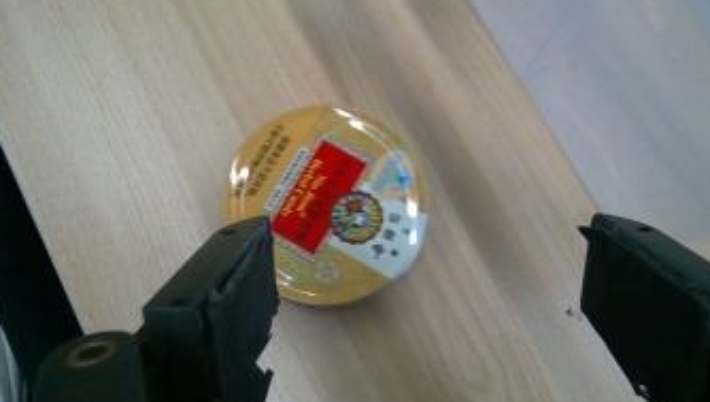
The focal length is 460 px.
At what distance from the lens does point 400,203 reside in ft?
0.51

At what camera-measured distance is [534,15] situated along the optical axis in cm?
19.7

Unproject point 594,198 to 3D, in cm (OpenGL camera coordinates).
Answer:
(9.7, 0.1, -18.0)

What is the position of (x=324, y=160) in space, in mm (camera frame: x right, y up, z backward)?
(-10, 14, -160)

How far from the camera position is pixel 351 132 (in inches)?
6.40

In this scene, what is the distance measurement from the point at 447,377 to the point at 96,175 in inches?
6.05

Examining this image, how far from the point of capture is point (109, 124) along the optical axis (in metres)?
0.19

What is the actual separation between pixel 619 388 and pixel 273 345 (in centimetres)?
13.0

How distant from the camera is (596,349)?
167mm

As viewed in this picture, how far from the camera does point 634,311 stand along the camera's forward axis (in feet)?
0.25

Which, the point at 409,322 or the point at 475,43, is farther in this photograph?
the point at 475,43

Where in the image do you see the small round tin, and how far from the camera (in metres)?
(326, 205), 0.157 metres

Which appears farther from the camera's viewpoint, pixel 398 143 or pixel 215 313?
pixel 398 143

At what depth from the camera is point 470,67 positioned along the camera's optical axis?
193 mm

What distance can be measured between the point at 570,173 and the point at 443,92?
62mm

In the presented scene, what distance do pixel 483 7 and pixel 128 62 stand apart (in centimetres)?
15.1

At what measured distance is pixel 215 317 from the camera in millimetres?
70
